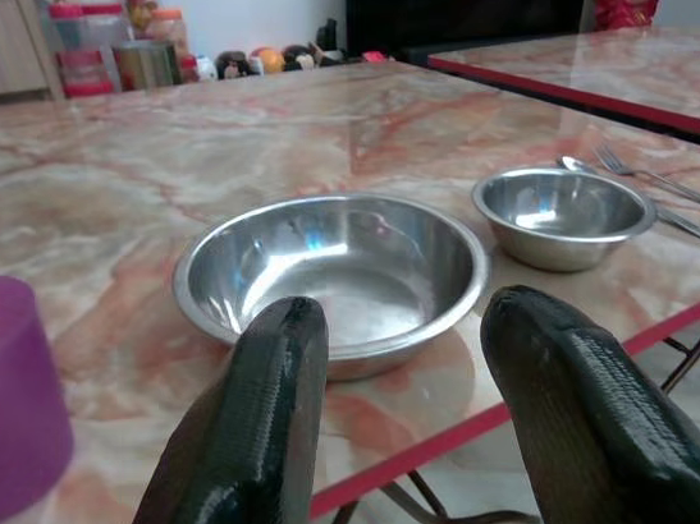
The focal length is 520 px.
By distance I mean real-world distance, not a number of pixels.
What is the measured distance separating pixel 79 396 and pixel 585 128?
61.7 centimetres

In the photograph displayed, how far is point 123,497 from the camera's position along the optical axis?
0.719 feet

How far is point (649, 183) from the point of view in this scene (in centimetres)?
48.5

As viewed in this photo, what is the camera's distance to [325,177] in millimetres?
524

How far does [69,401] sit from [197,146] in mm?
417

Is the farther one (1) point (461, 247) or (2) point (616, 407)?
(1) point (461, 247)

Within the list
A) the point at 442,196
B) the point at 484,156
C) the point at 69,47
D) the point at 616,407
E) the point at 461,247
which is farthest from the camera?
the point at 69,47

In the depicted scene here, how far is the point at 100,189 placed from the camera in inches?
20.52

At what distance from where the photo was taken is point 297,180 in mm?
520

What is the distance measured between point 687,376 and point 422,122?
3.439 ft

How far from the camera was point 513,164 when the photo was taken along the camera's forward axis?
0.537 m

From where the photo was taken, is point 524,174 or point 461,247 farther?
point 524,174

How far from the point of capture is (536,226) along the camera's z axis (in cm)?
38.8

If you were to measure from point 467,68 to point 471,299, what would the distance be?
2.898ft

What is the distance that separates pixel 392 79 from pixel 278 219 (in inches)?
26.10

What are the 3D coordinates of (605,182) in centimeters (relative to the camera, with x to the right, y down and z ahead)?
(19.3, -6.0, 38.3)

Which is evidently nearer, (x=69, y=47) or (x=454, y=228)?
(x=454, y=228)

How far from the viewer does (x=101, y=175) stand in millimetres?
557

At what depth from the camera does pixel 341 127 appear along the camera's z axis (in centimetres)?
67.4

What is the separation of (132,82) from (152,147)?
741mm

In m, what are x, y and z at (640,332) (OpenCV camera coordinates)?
(0.171, 0.042, 0.295)

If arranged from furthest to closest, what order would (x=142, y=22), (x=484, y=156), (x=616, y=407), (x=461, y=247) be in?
(x=142, y=22)
(x=484, y=156)
(x=461, y=247)
(x=616, y=407)

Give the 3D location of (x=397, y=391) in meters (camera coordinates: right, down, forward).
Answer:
(0.024, 0.067, 0.263)
